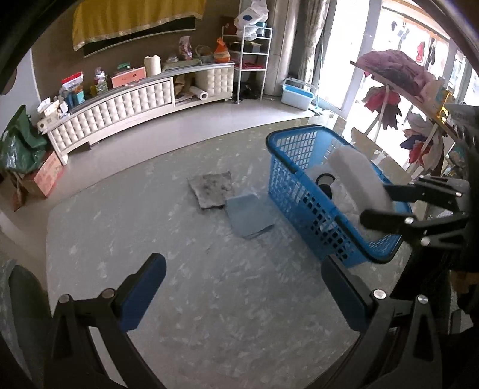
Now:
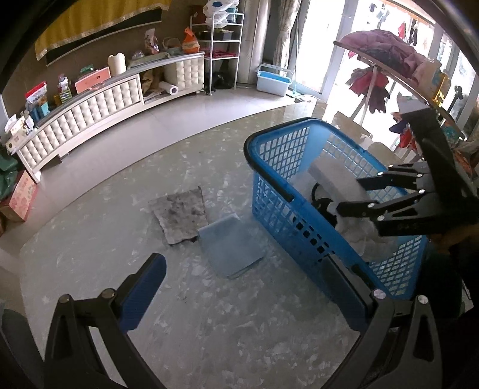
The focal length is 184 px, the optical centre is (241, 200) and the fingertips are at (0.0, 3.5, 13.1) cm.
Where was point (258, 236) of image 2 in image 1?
[271, 211]
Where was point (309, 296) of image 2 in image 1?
[308, 263]
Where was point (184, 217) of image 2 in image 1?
[215, 190]
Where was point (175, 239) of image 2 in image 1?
[206, 205]
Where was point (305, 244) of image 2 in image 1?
[308, 215]
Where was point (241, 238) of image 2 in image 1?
[258, 210]
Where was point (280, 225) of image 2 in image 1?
[289, 205]
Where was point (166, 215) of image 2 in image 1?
[200, 188]
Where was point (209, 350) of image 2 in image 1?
[219, 295]
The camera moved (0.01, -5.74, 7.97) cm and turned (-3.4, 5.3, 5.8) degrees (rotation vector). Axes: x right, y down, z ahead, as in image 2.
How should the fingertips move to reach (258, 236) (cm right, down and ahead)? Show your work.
Match in image 1: (271, 211)
Lens distortion: small
Without the rotation = (271, 211) rotated by (3.4, -5.3, -5.8) degrees = (254, 198)
Parallax in y = 198 - 236 = -38 px
Pixels from centre = 198 - 200 = -2 px
Depth = (focal length · move down - pixels from centre · move ahead) / parallax = (184 · (-5.74) - (-2) · 7.97) / (-38) = (-1056.16 - (-15.94)) / (-38) = -1040.22 / (-38) = 27.4 cm
Right of the camera ≈ 2.6 cm
Down from the camera ≈ 5.5 cm
From the fingertips = (right, down, depth) - fingertips = (2.6, 5.5, 27.4) - (0.0, 3.5, 13.1) = (2.6, 2.0, 14.3) cm
Would the fingertips close on that exact spot? no
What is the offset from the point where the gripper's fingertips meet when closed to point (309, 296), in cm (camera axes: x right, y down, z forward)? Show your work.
Match in image 1: (308, 263)
Lens distortion: too large to triangulate
Depth ≈ 22.3 cm
Right of the camera ≈ 9.7 cm
Down from the camera ≈ 13.8 cm
From the fingertips = (right, down, depth) - fingertips = (9.7, 13.8, 22.3) - (0.0, 3.5, 13.1) = (9.7, 10.3, 9.2) cm
Would the fingertips close on that exact spot? no
